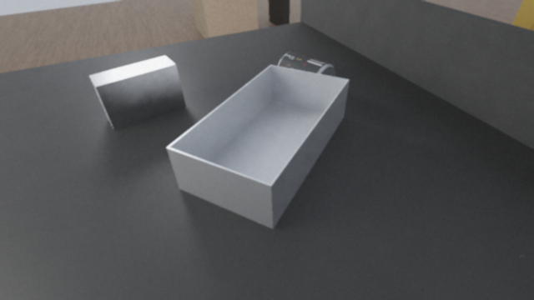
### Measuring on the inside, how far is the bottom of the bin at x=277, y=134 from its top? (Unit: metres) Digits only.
0.08

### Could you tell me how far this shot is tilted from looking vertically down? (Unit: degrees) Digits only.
51

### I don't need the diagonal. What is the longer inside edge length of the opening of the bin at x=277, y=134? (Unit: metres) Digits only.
0.29

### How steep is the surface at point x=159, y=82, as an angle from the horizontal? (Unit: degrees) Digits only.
90

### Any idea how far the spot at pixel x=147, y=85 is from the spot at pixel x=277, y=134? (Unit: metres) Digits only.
0.27

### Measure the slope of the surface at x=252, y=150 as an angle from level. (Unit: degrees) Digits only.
0

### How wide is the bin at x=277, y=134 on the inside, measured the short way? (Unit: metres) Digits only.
0.16

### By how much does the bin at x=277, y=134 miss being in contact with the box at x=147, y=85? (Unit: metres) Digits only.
0.15

